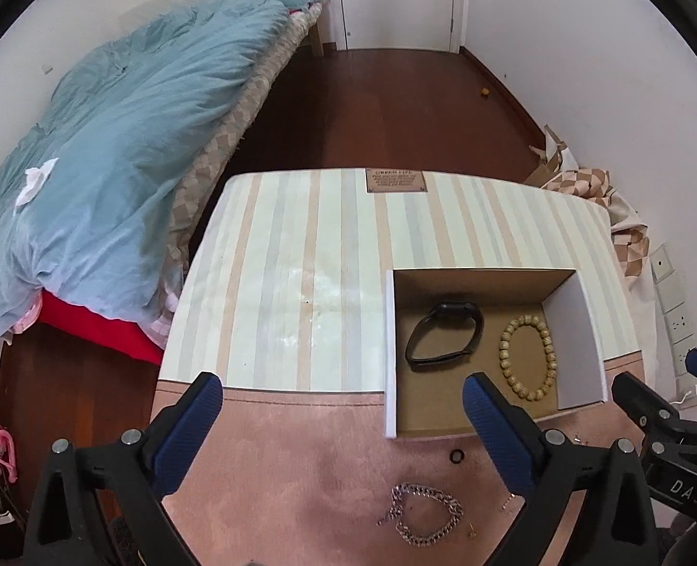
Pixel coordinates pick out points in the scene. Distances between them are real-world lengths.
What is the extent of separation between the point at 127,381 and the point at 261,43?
1049mm

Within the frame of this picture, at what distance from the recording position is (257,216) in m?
0.34

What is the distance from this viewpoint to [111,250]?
250 mm

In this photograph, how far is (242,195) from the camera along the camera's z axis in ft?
1.19

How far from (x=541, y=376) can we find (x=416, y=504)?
0.17m

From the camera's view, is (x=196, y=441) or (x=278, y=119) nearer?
(x=196, y=441)

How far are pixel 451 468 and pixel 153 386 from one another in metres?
0.83

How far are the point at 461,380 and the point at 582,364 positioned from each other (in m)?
0.12

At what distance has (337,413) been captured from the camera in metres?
0.23

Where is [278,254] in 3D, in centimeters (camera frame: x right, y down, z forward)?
(-7.6, -3.1, 31.3)

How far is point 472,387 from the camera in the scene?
10.0cm

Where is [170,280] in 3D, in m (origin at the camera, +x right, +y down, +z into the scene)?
(-0.242, -0.005, 0.348)

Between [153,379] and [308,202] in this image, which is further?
[153,379]

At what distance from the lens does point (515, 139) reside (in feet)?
3.57

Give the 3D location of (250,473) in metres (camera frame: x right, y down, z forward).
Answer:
(-0.086, 0.168, 0.210)

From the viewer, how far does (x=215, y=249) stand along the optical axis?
32.4 centimetres

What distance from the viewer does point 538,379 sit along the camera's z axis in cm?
22.9

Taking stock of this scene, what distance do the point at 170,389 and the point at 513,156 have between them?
1.35 m

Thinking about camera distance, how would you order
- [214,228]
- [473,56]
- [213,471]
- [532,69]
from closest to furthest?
[213,471] < [214,228] < [532,69] < [473,56]

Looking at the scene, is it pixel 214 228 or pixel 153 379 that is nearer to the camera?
pixel 214 228

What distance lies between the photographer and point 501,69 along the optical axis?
1.20 metres

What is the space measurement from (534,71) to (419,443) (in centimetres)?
155.8

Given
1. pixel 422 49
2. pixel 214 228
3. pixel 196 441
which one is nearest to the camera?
pixel 196 441
